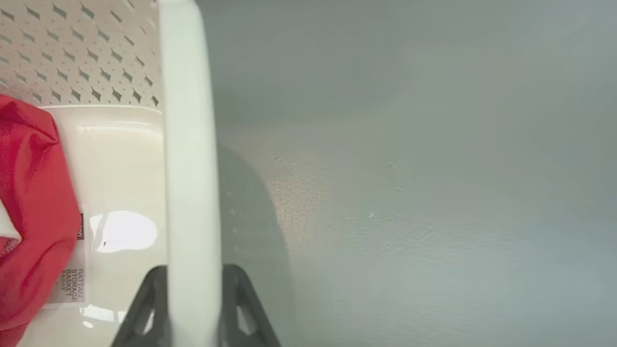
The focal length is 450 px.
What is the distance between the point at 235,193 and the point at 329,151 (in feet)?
0.17

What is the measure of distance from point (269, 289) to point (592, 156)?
16.0 centimetres

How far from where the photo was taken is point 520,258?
8.94 inches

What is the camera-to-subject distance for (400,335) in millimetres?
220

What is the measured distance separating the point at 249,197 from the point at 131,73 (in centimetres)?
8.4

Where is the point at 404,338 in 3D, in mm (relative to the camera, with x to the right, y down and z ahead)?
(47, 79, 219)

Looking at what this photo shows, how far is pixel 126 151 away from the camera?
23.5 cm

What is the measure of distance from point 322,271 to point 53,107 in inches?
6.49

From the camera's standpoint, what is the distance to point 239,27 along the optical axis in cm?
26.8

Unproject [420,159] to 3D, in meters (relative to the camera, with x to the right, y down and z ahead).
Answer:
(0.053, -0.005, 0.242)

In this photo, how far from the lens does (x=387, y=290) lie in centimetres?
22.6

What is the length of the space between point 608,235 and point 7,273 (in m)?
0.28

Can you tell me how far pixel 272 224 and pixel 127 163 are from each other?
0.08 meters

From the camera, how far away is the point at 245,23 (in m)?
0.27

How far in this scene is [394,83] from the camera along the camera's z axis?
0.25 metres

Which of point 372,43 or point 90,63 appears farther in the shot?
point 372,43

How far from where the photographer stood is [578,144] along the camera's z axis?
0.24 metres

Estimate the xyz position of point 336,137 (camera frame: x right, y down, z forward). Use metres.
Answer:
(0.013, -0.018, 0.249)

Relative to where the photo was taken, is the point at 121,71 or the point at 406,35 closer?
the point at 121,71

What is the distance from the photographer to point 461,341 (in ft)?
0.71
